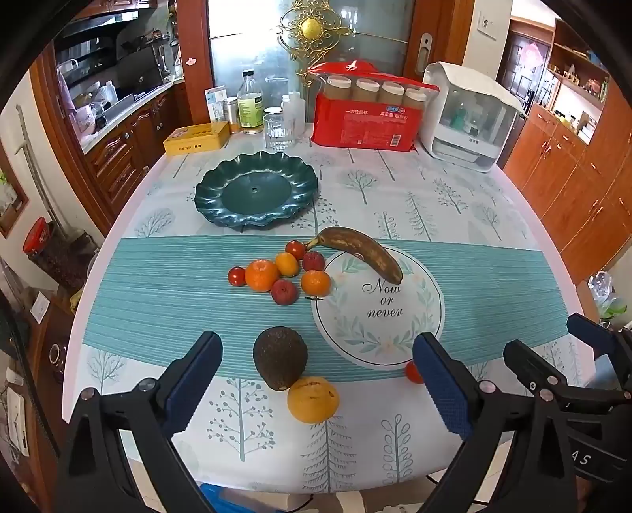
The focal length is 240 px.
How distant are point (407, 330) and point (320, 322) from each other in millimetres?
123

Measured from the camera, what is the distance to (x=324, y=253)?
0.38 m

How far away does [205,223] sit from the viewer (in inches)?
16.16

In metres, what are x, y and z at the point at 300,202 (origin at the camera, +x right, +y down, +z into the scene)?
(-0.026, -0.116, 0.426)

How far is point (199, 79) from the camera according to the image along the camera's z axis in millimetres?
522

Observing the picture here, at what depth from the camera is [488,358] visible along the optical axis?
0.937ft

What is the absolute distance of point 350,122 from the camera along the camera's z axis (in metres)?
0.51

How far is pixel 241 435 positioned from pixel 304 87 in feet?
2.81

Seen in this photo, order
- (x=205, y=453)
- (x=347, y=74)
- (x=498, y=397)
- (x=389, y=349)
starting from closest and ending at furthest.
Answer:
(x=498, y=397)
(x=205, y=453)
(x=389, y=349)
(x=347, y=74)

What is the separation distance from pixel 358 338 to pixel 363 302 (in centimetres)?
5.5

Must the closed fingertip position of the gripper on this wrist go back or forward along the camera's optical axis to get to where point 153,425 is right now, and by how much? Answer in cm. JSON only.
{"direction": "back", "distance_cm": 8.3}

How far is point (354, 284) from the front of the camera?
353 mm

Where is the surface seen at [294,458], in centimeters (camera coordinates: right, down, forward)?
(-2.4, 22.0, 21.6)

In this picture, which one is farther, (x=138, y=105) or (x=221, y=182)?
(x=138, y=105)

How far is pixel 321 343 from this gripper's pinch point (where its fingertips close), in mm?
182

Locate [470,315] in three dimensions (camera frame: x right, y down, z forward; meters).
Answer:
(0.251, 0.078, 0.328)

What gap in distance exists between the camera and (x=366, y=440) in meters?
0.23

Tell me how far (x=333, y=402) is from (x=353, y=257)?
227 millimetres

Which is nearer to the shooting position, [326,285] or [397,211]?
[326,285]

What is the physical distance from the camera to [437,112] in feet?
1.60

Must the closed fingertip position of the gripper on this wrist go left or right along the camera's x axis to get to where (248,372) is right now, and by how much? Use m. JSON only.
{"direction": "left", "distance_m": 0.081}

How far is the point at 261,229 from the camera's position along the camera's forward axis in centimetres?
40.6

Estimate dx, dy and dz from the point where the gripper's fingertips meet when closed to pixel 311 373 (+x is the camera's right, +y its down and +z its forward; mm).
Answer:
(-4, 95, 148)

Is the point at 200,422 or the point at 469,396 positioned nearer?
the point at 469,396

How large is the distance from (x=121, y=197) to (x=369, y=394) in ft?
5.38

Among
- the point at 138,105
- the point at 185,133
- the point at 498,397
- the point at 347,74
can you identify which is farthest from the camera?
the point at 138,105

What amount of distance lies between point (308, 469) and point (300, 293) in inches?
9.30
